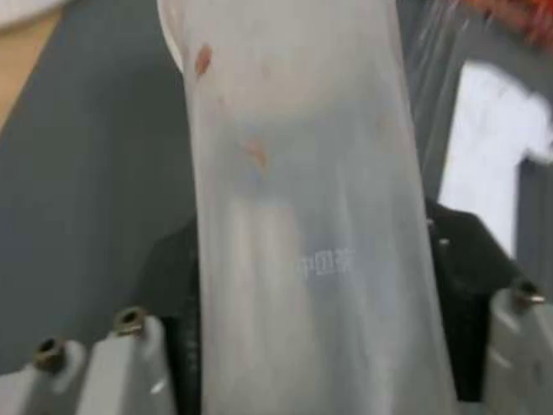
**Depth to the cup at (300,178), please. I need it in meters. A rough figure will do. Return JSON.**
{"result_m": 0.10}

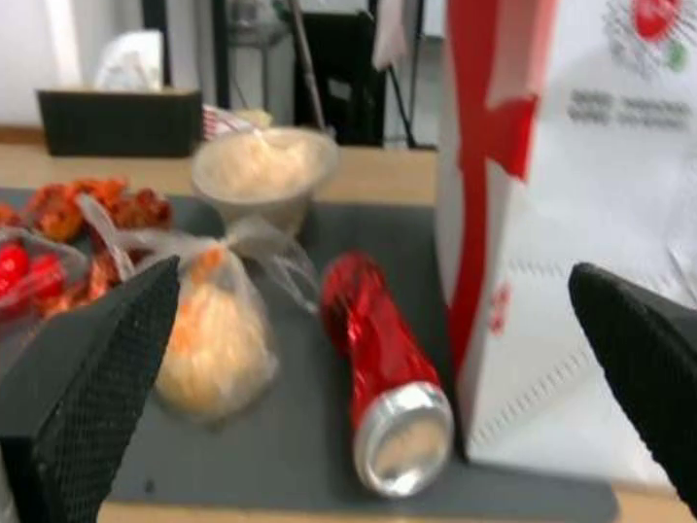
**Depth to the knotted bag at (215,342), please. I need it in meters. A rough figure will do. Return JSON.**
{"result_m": 0.32}

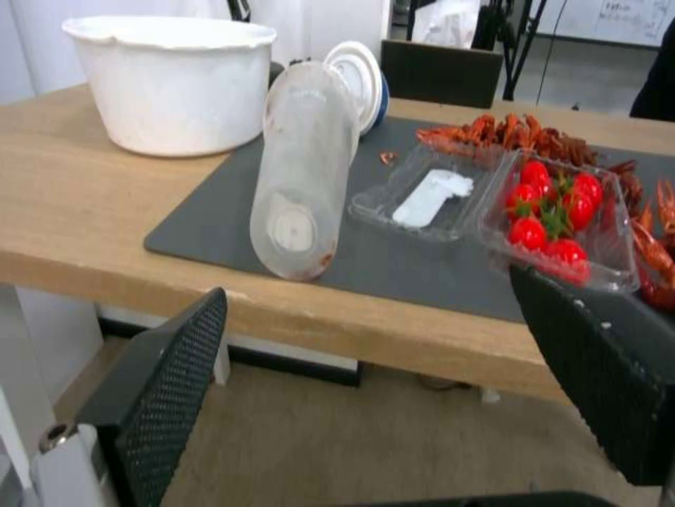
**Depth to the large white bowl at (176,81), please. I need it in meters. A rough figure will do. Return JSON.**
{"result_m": 0.34}

